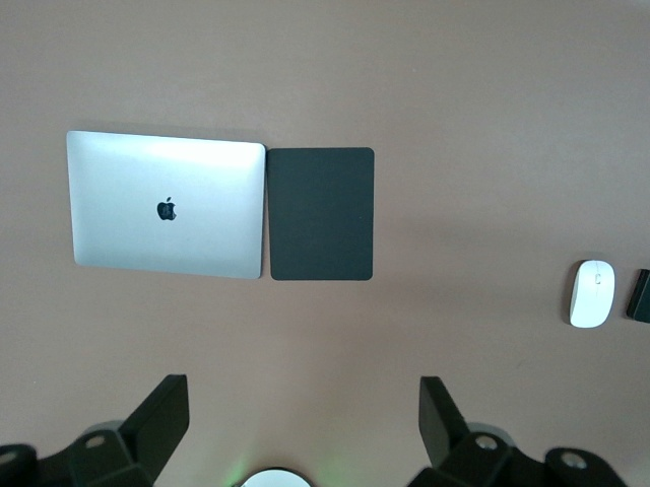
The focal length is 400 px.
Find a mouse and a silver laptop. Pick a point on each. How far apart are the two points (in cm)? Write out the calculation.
Mouse: at (592, 299), depth ≈ 61.5 cm
Silver laptop: at (160, 203), depth ≈ 61.2 cm
Difference in the image plane ≈ 69.5 cm
Depth difference = 61.5 - 61.2 = 0.3 cm
Distance = sqrt(difference in the image plane^2 + depth difference^2) = sqrt(69.5^2 + 0.3^2) = 69.5 cm
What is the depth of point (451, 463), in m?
0.094
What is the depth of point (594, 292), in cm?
61.3
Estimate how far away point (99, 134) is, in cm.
59.4
